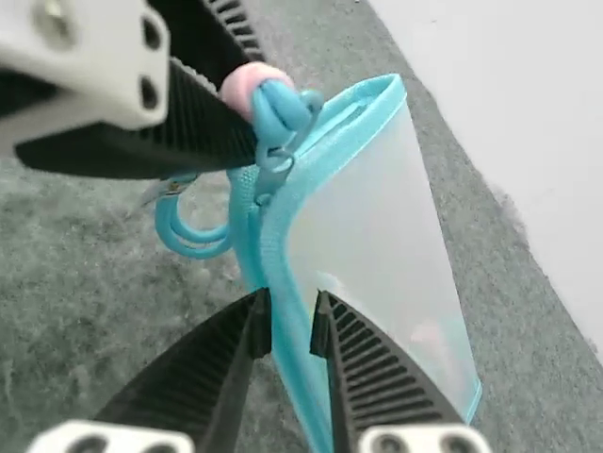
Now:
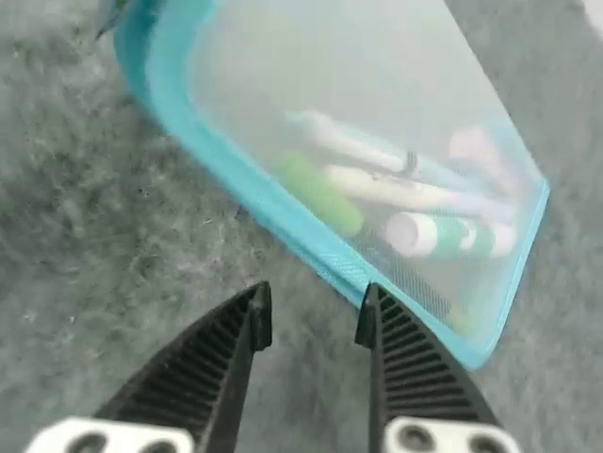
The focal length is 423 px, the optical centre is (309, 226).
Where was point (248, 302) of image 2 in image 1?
on the gripper
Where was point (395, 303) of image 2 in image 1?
on the gripper
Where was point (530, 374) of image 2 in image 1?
out of view
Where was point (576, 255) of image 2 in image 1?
out of view
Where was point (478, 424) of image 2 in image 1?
on the gripper
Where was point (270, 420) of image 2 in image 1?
out of view
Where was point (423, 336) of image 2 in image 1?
on the gripper
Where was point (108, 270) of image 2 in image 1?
hidden
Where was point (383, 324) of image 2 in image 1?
on the gripper
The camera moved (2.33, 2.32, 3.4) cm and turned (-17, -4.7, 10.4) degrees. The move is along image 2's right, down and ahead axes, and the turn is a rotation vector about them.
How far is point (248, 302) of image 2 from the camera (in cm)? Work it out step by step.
Match in image 1: it moves with the camera, so can't triangulate
Depth by eye ≈ 12.6 cm
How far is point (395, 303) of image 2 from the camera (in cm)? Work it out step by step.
Match in image 1: it moves with the camera, so can't triangulate
Depth by eye ≈ 12.0 cm
